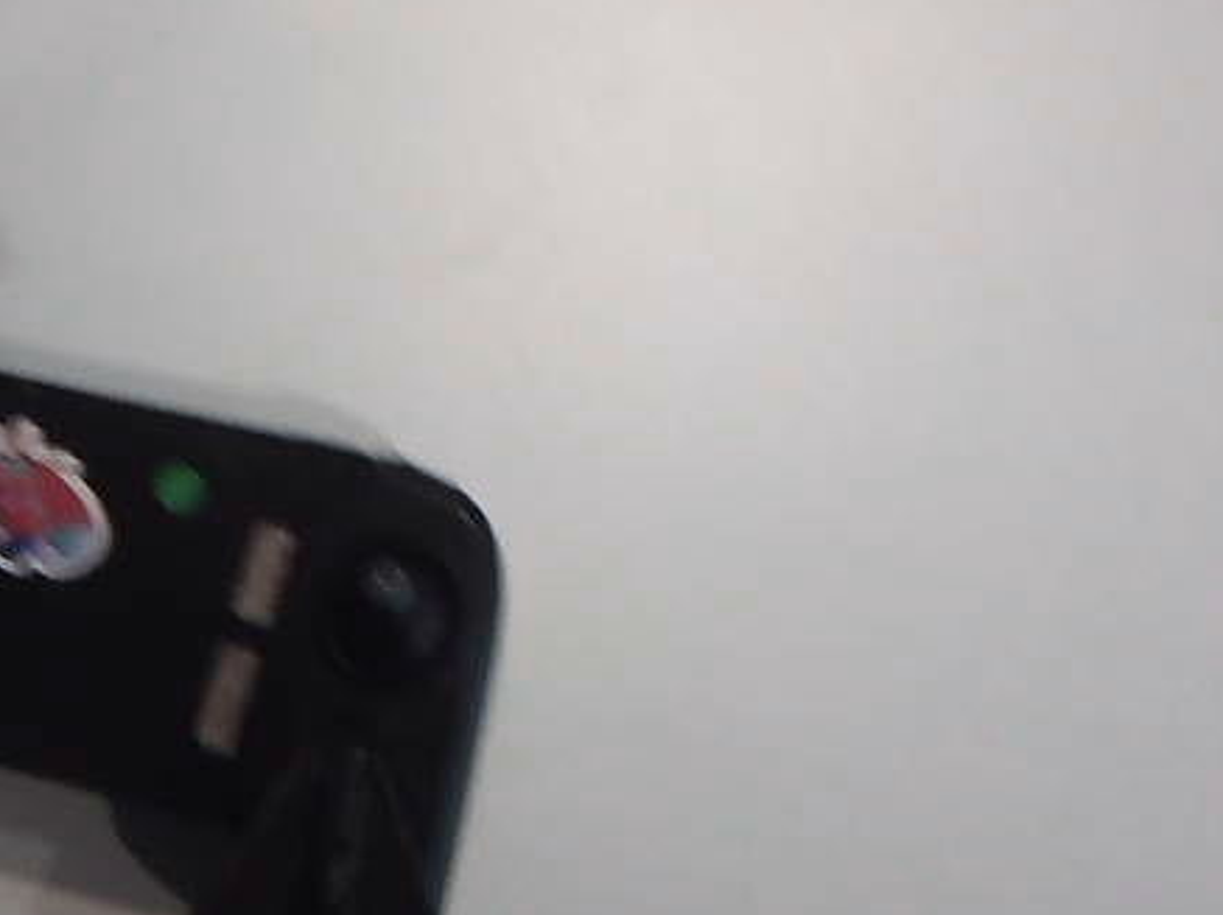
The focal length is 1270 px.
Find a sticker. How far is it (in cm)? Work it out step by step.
Location: (1, 496)
Endpoints: (1, 423), (1, 569)
Span in the image = 569 − 423 = 146 px
Actual span ≈ 3.3 cm
Distance from the camera = focal length × actual span / span in the image = 1270 × 3.3 / 146 = 28.7 cm
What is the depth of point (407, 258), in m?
0.32
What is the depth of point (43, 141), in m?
0.34
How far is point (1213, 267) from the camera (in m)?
0.31
